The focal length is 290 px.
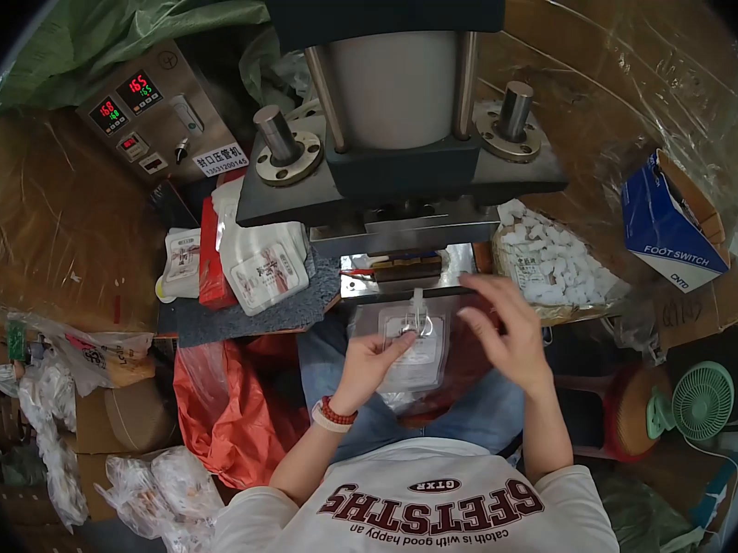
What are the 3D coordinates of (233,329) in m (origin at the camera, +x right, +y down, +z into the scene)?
(-0.242, 0.093, 0.458)

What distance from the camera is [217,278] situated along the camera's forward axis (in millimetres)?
444

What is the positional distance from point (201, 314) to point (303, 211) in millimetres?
419

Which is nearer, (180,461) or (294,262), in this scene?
(294,262)

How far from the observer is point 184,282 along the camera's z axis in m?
0.461

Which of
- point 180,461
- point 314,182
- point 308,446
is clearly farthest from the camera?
point 180,461

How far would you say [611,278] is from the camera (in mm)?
318

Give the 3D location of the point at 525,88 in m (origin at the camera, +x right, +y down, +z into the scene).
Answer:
(0.104, -0.128, 0.139)

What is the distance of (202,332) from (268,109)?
0.446m

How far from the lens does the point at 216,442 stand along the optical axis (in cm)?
47.7

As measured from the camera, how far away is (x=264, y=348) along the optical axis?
0.707 m

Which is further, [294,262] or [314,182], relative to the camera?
[294,262]

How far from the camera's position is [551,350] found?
3.194ft

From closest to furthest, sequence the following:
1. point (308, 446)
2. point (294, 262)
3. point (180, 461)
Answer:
point (308, 446) → point (294, 262) → point (180, 461)

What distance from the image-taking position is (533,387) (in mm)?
244

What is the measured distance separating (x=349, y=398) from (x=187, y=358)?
577mm

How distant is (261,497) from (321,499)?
0.080 m

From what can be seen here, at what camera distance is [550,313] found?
0.348m

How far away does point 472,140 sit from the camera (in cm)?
14.8

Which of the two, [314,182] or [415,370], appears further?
[415,370]

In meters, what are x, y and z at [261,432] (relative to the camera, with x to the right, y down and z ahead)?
(-0.251, 0.356, 0.550)

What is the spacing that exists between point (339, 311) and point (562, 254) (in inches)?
20.34

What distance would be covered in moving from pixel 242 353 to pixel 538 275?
642 mm
